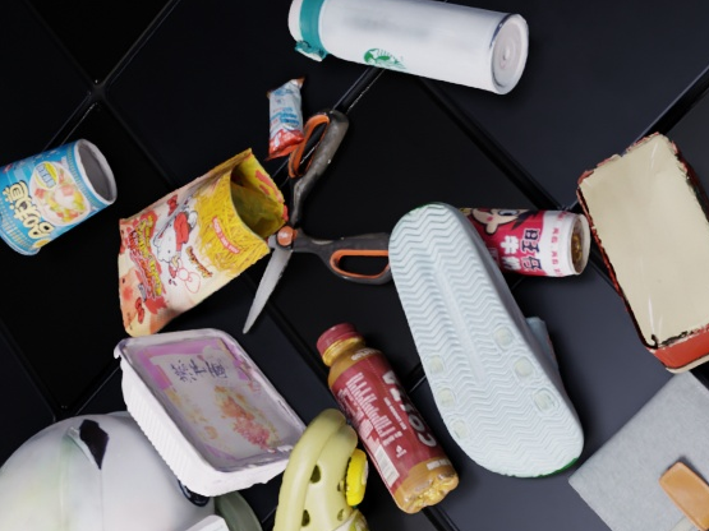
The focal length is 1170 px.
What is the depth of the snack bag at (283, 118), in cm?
110.9
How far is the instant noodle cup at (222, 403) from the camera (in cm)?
106.3
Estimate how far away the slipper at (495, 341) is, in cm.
96.8
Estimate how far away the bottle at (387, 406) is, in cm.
101.4
